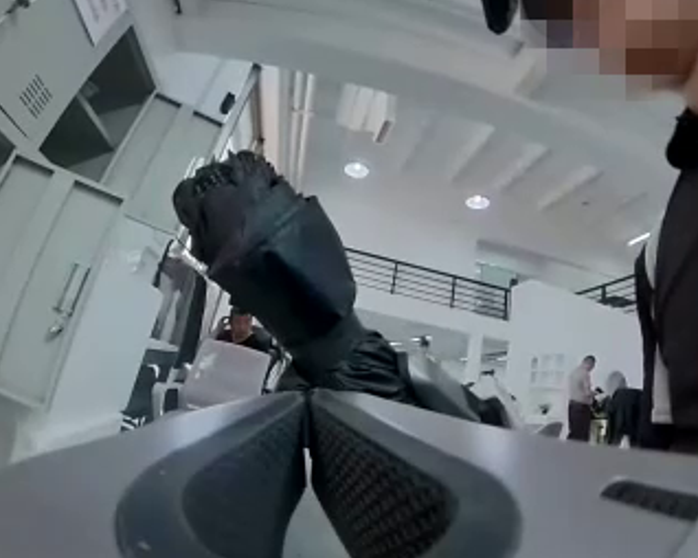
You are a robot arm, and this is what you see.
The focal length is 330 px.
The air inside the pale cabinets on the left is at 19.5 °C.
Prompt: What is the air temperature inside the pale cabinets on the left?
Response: The air inside the cabinets is at 19.5 °C.

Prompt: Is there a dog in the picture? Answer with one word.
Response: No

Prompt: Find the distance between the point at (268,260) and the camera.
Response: 21 centimeters

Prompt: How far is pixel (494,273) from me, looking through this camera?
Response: 657 centimeters

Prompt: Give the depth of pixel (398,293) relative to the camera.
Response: 655 centimeters

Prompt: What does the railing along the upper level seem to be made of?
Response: It seems to be made of dark metal.

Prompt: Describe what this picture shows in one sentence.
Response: A tilted view past a gripper shows a dark, wrapped object up close in a bright indoor space with pale cabinets, a railed upper level and several people.

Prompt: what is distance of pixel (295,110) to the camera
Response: 452 centimeters

